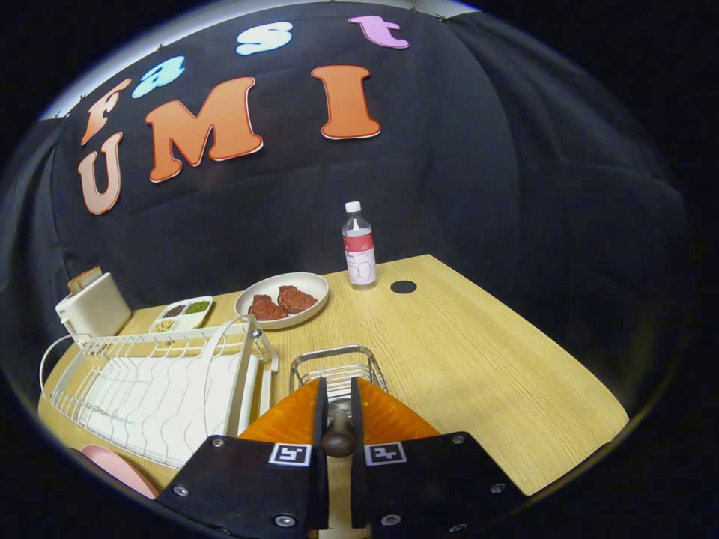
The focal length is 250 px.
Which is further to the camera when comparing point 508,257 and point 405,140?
point 508,257

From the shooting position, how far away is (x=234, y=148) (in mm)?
488

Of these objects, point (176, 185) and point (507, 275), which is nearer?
point (176, 185)

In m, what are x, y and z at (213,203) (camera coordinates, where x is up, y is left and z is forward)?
(0.202, 0.372, 0.537)

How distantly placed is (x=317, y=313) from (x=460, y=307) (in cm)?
25.4

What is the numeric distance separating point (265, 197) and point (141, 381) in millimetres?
541

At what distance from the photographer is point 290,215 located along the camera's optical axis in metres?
0.592

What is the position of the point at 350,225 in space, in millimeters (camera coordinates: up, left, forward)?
(94, 15, 452)

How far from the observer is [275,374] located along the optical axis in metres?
0.291

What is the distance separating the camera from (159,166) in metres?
0.446

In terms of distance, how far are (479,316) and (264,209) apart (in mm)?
548

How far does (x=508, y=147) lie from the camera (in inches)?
20.56

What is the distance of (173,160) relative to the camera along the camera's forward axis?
45.3cm

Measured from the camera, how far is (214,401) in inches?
8.77

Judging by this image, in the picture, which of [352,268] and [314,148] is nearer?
[352,268]

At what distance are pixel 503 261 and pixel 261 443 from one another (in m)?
0.788

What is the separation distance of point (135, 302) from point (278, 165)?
2.374 ft

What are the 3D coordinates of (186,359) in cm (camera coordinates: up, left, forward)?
(-16.4, 27.2, 29.3)

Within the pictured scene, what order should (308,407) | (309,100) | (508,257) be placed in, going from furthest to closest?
(508,257)
(309,100)
(308,407)

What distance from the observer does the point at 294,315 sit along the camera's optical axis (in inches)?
15.44

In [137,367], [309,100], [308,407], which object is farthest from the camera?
[309,100]

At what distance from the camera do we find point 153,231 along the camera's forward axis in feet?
1.704

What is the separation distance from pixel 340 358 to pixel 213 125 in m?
0.682
